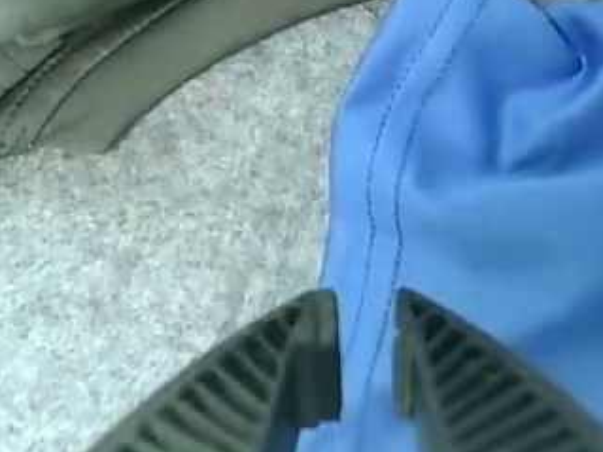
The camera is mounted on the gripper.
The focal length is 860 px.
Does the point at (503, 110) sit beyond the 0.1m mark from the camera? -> Yes.
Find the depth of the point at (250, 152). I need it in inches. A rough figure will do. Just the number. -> 8
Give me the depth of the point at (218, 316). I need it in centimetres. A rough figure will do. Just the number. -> 20
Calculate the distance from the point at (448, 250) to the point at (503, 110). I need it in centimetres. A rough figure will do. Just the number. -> 3
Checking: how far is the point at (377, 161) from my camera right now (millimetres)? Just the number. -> 187
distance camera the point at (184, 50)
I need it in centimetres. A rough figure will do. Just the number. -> 19
